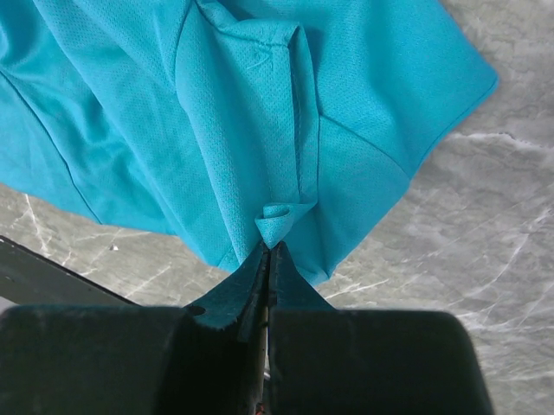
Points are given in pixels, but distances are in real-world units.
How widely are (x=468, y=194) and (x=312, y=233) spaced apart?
97 millimetres

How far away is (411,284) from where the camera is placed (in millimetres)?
253

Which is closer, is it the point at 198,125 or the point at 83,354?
the point at 83,354

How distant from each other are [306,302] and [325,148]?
0.118m

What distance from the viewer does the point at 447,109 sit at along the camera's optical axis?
171mm

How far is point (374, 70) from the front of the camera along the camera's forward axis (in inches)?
6.55

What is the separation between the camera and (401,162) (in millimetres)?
180

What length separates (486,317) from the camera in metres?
0.253

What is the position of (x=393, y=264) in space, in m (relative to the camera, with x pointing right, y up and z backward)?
(0.080, -0.042, -0.247)

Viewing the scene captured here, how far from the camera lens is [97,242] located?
0.322m

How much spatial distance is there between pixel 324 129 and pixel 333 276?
0.130 metres

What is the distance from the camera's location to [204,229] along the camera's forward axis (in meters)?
0.234

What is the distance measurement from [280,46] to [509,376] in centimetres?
31.5

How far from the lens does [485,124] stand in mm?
179

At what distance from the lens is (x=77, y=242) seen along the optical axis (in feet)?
1.082

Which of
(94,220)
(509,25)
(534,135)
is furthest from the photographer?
(94,220)

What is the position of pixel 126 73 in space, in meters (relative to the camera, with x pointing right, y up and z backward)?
(-0.092, 0.078, -0.199)

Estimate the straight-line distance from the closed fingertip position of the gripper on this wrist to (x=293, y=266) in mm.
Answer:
39

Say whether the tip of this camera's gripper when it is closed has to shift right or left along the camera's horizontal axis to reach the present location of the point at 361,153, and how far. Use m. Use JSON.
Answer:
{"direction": "right", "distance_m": 0.046}

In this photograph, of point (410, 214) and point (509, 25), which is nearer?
point (509, 25)

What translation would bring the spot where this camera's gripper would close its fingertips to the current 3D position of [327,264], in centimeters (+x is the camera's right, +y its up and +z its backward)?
(3.1, -1.6, -5.1)

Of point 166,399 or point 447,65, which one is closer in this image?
point 166,399

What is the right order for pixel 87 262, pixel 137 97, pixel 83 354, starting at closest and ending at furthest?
pixel 83 354
pixel 137 97
pixel 87 262

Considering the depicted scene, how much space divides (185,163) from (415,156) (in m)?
0.140

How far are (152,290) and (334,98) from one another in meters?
0.269

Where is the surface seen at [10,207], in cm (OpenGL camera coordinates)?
(-26.4, -0.1, -32.5)

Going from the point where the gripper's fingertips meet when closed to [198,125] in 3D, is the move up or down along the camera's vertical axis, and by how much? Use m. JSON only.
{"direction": "up", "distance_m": 0.059}
